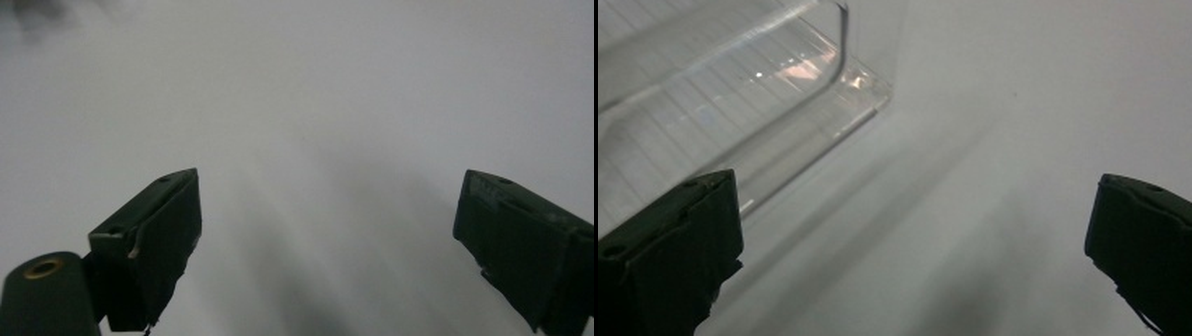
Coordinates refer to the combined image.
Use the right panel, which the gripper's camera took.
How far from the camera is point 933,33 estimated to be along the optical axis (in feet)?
0.59

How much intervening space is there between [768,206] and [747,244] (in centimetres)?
1.5

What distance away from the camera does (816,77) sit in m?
0.16

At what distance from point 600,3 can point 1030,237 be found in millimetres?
226

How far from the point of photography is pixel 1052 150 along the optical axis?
0.15 m

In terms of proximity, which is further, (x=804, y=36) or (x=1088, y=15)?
(x=1088, y=15)

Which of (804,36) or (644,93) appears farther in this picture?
(804,36)

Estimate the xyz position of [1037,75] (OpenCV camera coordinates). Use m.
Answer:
(0.069, -0.045, 0.174)

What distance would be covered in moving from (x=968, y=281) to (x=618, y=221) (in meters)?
0.12

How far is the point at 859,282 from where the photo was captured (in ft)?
0.38

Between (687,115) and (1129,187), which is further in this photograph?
(687,115)

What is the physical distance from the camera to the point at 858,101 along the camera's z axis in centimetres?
15.3

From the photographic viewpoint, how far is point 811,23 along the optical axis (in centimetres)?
17.4

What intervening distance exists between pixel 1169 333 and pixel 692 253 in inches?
3.75

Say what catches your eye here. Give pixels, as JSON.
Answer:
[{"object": "clear plastic tray", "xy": [699, 99]}]

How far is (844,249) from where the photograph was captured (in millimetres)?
121

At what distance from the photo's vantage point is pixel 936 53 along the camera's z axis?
174 millimetres

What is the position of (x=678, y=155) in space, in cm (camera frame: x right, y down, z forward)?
(-8.3, -0.5, 13.1)
